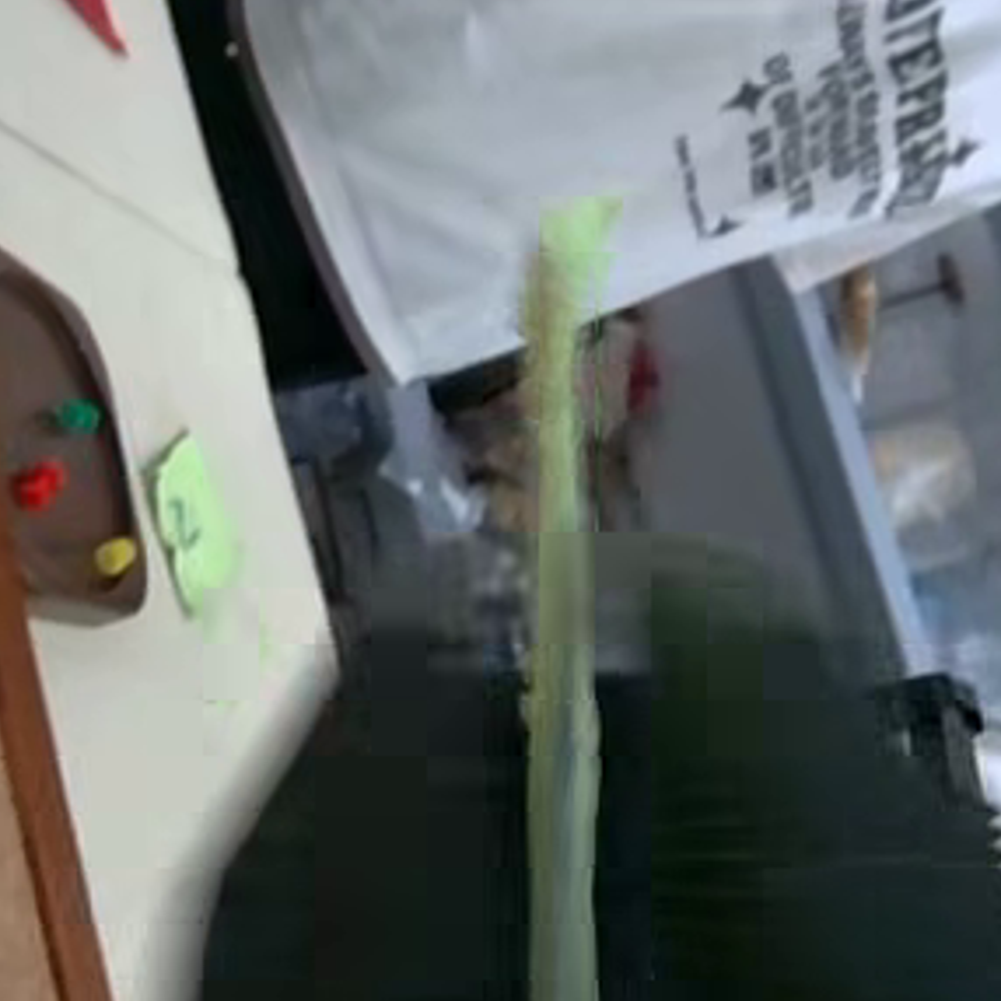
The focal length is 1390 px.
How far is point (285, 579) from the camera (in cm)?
57.2
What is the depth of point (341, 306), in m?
0.975
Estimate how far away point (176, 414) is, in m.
0.476
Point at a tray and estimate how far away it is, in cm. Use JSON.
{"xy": [40, 435], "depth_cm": 33.5}
